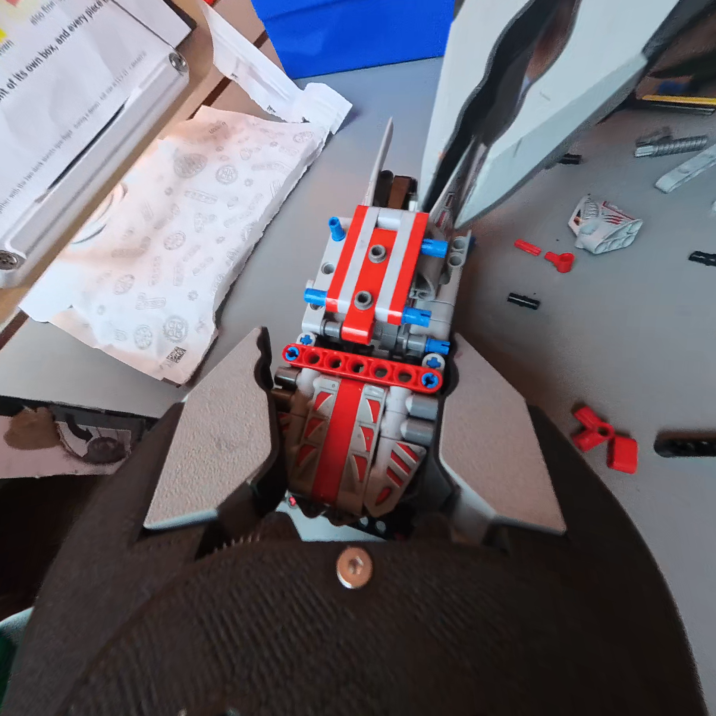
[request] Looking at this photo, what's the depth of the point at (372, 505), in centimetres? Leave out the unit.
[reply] 8.7
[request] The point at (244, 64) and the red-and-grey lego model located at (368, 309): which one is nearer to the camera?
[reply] red-and-grey lego model located at (368, 309)
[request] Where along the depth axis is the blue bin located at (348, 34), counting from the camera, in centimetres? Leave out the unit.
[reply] 27.6
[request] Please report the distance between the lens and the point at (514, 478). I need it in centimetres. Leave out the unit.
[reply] 6.8
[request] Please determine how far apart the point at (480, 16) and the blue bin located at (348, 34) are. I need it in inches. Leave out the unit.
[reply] 10.0
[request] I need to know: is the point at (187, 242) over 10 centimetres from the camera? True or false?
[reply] true
